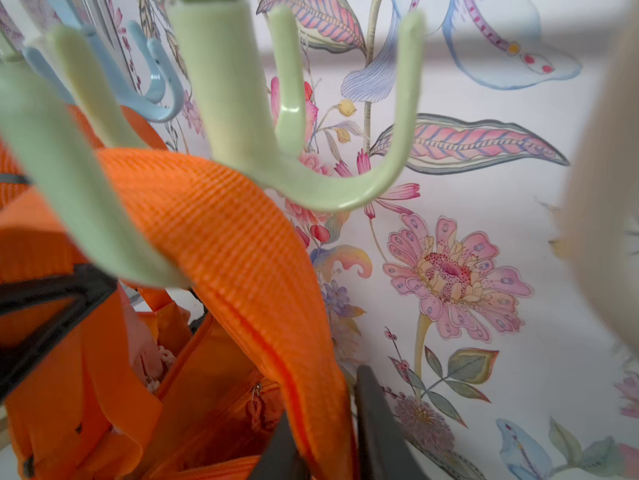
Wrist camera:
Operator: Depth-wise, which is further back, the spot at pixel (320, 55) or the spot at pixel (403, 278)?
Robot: The spot at pixel (403, 278)
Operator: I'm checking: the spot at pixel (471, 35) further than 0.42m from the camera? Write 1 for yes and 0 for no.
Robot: 0
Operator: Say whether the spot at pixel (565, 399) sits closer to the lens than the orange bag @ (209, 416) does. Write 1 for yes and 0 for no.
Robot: 1
